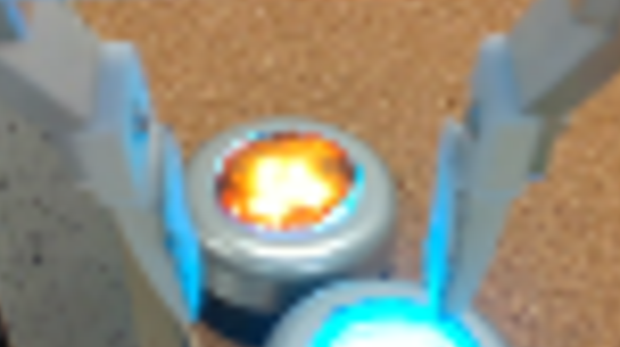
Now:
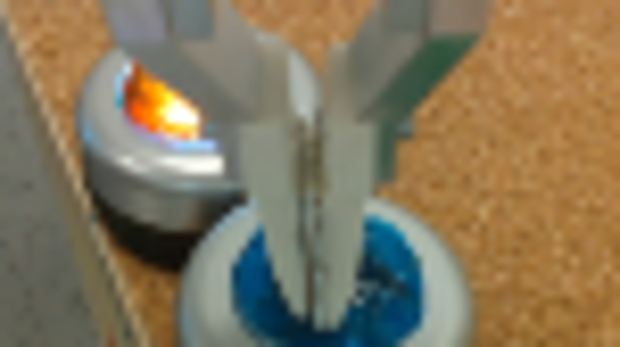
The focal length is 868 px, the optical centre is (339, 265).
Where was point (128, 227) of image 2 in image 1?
[208, 300]
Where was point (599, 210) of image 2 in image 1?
out of view
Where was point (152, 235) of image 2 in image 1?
[230, 309]
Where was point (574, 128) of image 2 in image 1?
out of view
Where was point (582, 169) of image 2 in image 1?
out of view
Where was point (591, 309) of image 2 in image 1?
out of view
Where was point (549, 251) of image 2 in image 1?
out of view
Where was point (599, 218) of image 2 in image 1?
out of view
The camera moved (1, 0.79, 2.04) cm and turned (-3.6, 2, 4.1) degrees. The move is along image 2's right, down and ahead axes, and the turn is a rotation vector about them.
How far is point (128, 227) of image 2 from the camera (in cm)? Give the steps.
In image 1: (208, 300)
Lens distortion: small
With the camera's turn undone = (208, 300) rotated by (3.6, -2, -4.1) degrees = (178, 256)
Disparity in x = 178 − 128 = 50 px
Pixels from centre = 178 − 339 = -161 px
Depth = (focal length × move right − pixels from centre × move ahead) ÷ disparity = (868 × 1 − (-161) × 2.04) ÷ 50 = (868 − (-328.44)) ÷ 50 = 1196.44 ÷ 50 = 23.9 cm
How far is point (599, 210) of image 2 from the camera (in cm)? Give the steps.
In image 1: out of view, so can't triangulate
Depth ≈ 26.3 cm
